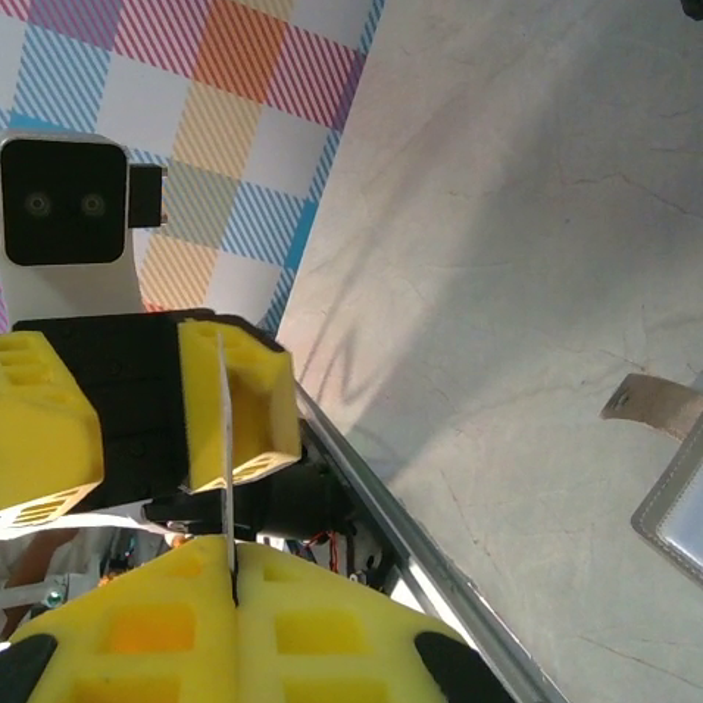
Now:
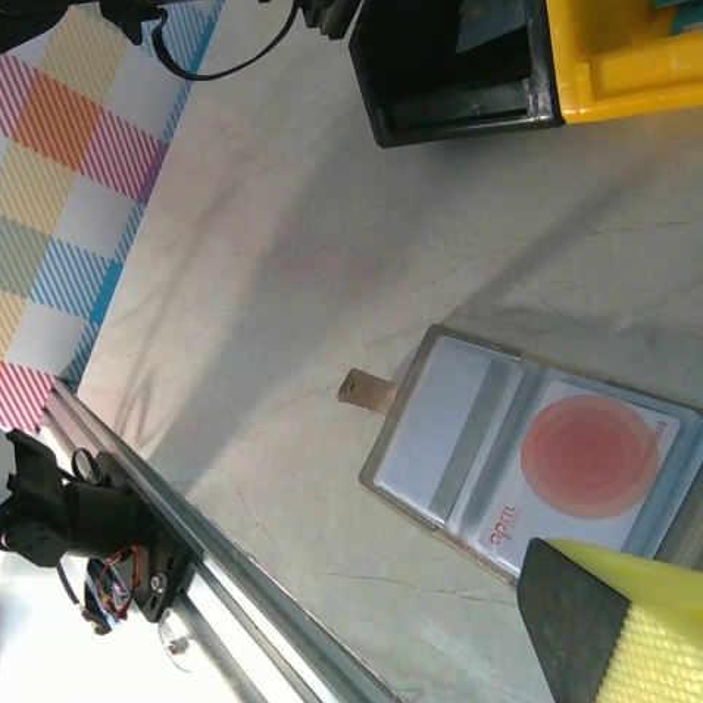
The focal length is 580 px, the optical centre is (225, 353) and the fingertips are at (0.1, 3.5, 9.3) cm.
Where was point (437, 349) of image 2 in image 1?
out of view
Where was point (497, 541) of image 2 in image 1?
out of view
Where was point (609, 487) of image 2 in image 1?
out of view
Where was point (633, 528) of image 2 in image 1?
out of view
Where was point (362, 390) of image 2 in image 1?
[642, 401]
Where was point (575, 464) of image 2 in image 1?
out of view
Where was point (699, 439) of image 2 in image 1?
out of view
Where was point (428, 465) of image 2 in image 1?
out of view
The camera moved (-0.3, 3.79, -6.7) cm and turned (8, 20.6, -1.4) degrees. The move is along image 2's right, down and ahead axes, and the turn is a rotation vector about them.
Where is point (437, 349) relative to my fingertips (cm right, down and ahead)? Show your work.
Match in image 1: out of view, so can't triangulate
Depth by eye ≈ 32.7 cm
Right of the camera = (x − centre x) × depth ÷ focal length = (437 − 225) × 32.7 ÷ 580 = 12.0 cm
Down from the camera = (y − centre y) × depth ÷ focal length = (349 − 353) × 32.7 ÷ 580 = -0.2 cm
Offset = (right, down, depth) − fingertips = (12.0, -0.2, 32.7) − (0.1, 3.5, 9.3) = (11.9, -3.7, 23.4) cm
Between the fingers? no
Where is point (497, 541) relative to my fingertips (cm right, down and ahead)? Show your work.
Match in image 1: out of view, so can't triangulate
Depth by eye ≈ 26.7 cm
Right of the camera ≈ 12.7 cm
Down from the camera ≈ 8.8 cm
Offset = (right, down, depth) − fingertips = (12.7, 8.8, 26.7) − (0.1, 3.5, 9.3) = (12.6, 5.3, 17.4) cm
Between the fingers? no
